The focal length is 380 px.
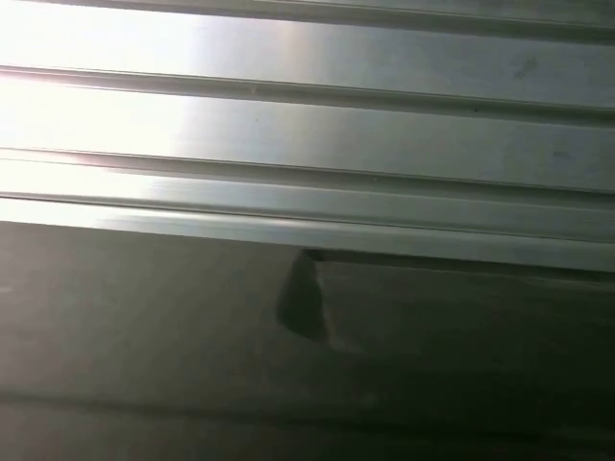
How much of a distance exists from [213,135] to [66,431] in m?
0.158

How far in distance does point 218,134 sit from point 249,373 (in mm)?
121

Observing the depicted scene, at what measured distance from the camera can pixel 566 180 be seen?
19.6cm

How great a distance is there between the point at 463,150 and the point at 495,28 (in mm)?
59

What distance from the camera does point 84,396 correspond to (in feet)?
0.597

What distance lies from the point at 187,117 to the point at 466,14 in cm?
14.6

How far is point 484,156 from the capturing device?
0.639 ft

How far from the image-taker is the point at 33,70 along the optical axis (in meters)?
0.190

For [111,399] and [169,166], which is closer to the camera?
[111,399]

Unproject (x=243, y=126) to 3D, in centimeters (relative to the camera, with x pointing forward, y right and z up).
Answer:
(19.4, -3.3, 5.6)

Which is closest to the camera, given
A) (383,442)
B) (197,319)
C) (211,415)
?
(383,442)

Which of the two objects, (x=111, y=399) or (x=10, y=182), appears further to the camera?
(x=10, y=182)

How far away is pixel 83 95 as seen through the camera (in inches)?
7.56

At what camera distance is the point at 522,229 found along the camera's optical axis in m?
0.207

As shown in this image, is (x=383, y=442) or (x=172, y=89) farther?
(x=172, y=89)

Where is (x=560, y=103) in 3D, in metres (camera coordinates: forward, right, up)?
(0.183, 0.124, 0.064)

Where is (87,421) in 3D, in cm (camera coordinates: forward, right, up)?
(17.8, -10.4, -8.8)

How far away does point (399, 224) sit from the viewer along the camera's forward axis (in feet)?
0.684

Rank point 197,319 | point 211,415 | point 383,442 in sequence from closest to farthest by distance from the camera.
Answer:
1. point 383,442
2. point 211,415
3. point 197,319

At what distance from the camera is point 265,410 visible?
0.178 meters

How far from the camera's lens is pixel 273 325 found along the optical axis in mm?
198

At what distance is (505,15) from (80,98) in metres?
0.216

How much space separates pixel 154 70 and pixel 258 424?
176 millimetres
